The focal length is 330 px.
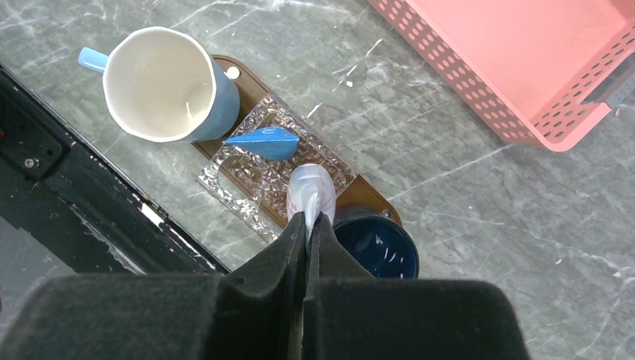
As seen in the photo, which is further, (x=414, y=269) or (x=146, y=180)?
(x=146, y=180)

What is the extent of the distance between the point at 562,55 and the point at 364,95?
0.23 meters

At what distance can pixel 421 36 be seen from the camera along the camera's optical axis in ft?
1.06

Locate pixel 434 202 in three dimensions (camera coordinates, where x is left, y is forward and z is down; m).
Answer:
(-0.131, 0.383, 0.028)

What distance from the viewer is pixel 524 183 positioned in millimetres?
382

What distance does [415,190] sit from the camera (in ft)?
1.25

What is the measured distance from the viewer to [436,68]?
359 mm

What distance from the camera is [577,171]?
1.251 feet

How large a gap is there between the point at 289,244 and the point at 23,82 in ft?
1.46

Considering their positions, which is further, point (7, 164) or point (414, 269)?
point (7, 164)

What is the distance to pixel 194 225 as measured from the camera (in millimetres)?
383

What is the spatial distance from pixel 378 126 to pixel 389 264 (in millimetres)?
164

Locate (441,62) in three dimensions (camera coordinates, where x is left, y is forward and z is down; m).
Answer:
(-0.123, 0.338, -0.121)

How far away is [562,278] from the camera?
0.39m

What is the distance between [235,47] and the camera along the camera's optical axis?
1.203ft

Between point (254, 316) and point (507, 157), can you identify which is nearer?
point (254, 316)

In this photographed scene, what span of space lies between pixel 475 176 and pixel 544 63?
0.490 ft
